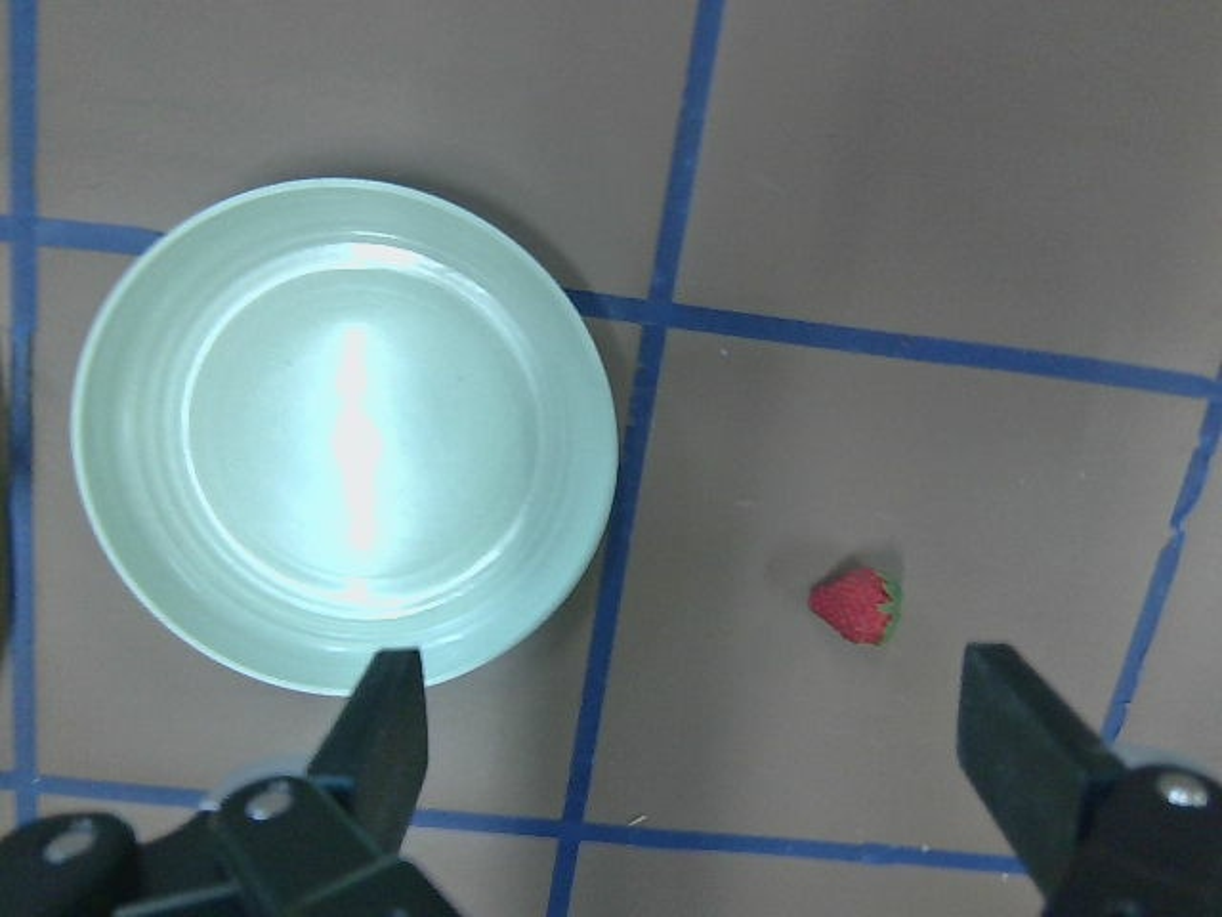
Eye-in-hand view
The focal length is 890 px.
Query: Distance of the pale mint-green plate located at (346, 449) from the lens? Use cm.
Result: Looks like 35.0 cm.
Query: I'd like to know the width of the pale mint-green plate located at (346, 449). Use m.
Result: I'd estimate 0.197 m.
